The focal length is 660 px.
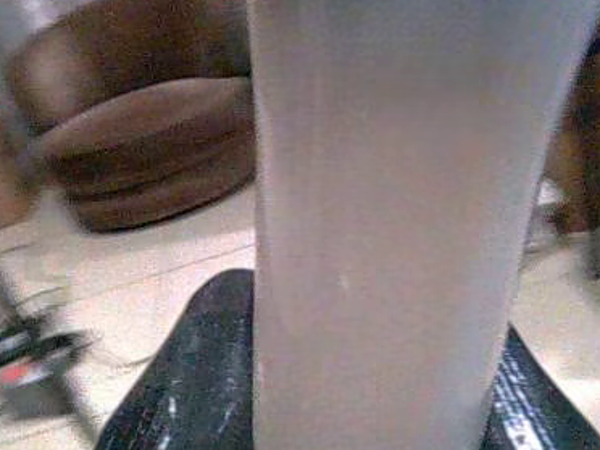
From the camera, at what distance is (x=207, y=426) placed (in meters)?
0.058

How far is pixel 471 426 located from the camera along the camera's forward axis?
5.9 cm

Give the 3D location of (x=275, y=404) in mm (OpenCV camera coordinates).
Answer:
(-2, 16, 60)

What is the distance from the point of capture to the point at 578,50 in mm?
57

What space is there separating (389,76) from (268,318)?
23 mm

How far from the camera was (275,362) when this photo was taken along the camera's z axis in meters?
0.059

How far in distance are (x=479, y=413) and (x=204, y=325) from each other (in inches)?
1.12

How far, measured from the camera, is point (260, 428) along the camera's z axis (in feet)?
0.203

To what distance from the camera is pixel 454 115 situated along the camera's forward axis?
0.053 m

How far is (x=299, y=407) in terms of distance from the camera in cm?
5.8

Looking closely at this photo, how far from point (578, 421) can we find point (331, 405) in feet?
0.082

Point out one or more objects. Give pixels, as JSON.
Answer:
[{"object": "broom", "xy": [379, 170]}]

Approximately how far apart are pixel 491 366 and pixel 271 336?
0.064 ft

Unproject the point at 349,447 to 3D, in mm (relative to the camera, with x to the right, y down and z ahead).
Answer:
(4, 19, 57)

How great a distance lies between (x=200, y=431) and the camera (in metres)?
0.057
